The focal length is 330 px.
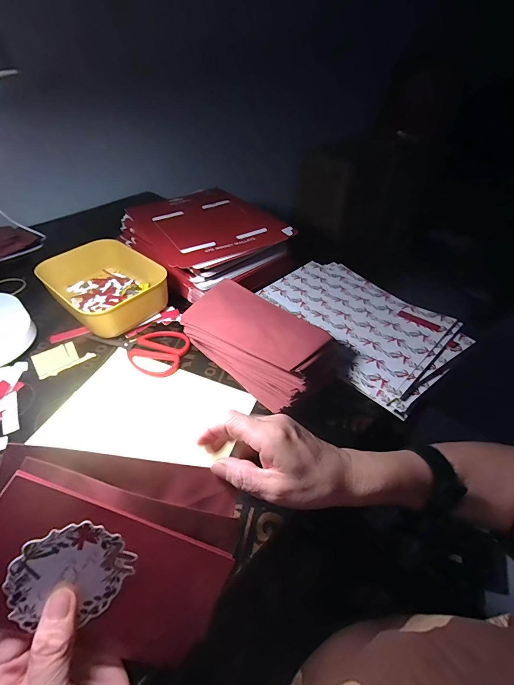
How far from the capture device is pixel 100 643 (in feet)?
0.764

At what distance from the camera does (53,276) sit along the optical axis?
552mm

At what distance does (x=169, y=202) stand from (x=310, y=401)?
504 mm

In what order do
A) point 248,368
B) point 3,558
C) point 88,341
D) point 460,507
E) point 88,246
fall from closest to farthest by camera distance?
point 3,558 < point 460,507 < point 248,368 < point 88,341 < point 88,246

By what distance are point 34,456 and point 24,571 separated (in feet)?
0.225

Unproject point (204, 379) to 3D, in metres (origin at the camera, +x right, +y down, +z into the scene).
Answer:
(-0.069, 0.048, 0.434)

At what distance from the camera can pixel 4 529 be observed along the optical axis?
0.202 m

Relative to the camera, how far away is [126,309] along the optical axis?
0.472 meters

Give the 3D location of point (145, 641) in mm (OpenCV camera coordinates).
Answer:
(-84, 225, 246)

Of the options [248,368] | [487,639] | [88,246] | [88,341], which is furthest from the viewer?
[88,246]

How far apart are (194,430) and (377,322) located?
0.303 metres

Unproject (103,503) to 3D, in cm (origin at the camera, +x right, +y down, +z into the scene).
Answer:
(-10.7, 11.2, 22.9)

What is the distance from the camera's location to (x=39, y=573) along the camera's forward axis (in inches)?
8.24

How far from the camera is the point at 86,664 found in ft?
0.738

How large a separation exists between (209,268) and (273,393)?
225 millimetres

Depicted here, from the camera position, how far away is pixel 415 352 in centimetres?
43.6

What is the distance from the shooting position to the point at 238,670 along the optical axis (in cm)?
42.2

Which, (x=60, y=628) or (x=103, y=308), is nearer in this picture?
(x=60, y=628)

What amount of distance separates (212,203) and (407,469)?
1.868 feet

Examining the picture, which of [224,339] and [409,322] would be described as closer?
[224,339]

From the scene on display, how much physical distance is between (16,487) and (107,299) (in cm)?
37.5

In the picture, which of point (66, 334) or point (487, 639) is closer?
point (487, 639)

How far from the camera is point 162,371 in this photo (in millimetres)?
444
